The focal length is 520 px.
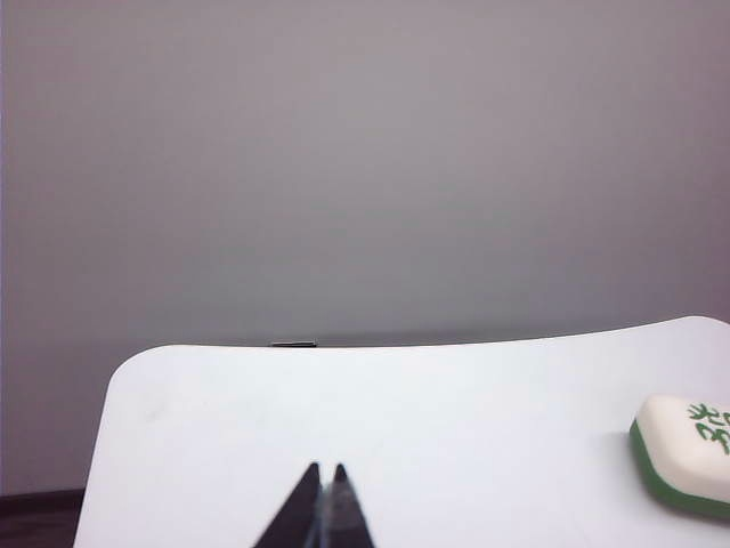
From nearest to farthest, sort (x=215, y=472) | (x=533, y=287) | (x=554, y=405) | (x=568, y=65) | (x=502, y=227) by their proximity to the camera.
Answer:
(x=215, y=472), (x=554, y=405), (x=568, y=65), (x=502, y=227), (x=533, y=287)

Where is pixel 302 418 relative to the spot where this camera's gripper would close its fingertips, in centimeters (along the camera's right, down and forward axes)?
(-5.2, 8.3, 34.4)

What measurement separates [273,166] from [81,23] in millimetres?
282

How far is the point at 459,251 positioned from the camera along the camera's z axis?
904 millimetres

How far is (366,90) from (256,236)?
277mm

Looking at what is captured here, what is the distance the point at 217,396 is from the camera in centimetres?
44.8

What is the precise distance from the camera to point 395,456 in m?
0.417

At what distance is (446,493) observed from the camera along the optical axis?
0.393 m

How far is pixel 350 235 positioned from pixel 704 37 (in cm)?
62.3

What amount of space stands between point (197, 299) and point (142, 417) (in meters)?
0.452

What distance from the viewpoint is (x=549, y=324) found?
1.046 meters

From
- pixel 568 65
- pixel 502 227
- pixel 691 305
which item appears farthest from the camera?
pixel 691 305

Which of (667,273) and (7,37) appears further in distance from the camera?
(667,273)

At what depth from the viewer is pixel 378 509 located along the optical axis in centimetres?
37.4

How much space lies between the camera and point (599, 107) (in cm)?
81.5

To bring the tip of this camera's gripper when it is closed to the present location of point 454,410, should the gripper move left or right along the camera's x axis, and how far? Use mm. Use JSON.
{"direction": "right", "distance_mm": 82}

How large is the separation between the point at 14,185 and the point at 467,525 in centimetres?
70.9

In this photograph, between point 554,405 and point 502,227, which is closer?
point 554,405

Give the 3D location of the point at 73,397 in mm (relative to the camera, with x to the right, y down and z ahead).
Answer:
(-529, 215, 914)

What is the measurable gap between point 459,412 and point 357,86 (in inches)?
18.68

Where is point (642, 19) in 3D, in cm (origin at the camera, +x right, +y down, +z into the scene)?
(39.2, -37.4, 76.0)

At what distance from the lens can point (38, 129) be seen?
671 mm

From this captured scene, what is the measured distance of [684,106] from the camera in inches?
33.25

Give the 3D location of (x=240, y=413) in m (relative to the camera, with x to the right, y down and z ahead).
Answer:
(-0.113, 0.116, 0.435)

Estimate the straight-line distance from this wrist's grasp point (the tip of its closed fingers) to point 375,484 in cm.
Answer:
32.1

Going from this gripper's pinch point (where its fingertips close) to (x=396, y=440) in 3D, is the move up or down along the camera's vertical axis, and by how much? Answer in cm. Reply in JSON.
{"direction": "down", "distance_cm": 9.9}
